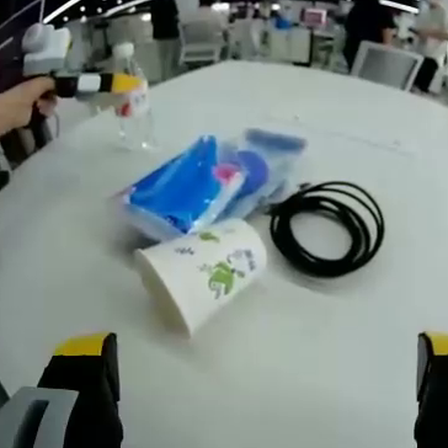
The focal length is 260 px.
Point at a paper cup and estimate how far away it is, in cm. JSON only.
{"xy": [192, 273], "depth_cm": 15.0}
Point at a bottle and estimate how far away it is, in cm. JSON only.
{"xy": [134, 117], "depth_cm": 33.6}
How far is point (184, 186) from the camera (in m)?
0.244
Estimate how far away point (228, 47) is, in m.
2.404
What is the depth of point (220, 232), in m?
0.180
